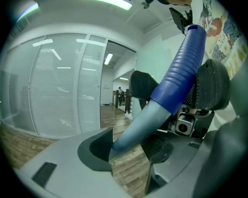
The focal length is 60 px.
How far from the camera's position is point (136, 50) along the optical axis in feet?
4.951

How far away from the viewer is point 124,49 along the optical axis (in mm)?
2876

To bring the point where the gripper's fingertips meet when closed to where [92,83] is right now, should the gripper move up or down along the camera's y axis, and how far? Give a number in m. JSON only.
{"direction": "up", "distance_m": 0.373}

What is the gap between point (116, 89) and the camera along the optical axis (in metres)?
5.445

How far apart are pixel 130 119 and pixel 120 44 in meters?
2.743

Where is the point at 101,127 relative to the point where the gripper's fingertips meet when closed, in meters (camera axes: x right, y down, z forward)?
(-0.795, 0.904, 1.624)

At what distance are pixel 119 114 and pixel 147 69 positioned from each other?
8.228 feet

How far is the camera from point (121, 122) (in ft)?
7.228

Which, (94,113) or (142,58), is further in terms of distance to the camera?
(142,58)

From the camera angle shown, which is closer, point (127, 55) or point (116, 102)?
point (127, 55)

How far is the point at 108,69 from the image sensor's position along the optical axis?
486.1 centimetres

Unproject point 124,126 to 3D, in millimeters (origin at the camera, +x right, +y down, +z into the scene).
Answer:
(-22, 961, 1872)

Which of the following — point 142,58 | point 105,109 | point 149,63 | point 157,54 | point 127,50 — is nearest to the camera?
point 157,54

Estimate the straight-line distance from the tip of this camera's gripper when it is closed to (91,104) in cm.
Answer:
127.6

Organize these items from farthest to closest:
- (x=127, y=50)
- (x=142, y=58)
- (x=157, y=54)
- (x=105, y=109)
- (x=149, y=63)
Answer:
(x=105, y=109)
(x=127, y=50)
(x=142, y=58)
(x=149, y=63)
(x=157, y=54)

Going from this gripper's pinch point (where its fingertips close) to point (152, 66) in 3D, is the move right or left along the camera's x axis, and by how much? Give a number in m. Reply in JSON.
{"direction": "right", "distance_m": 0.592}

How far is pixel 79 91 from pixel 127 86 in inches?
199.21

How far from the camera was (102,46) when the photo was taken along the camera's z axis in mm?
1078

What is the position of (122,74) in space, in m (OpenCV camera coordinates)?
(-0.157, -1.446, 3.410)

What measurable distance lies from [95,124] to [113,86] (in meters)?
4.473

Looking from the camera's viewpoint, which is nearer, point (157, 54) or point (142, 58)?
point (157, 54)

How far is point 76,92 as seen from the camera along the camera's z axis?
0.965m

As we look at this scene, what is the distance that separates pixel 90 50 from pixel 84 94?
3.261ft

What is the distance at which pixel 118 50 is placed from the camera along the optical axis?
296.8 centimetres

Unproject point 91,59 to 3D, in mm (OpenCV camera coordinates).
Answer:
(-732, -839, 1021)

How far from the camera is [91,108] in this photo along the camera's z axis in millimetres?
1152

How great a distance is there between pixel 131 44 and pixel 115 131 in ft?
8.841
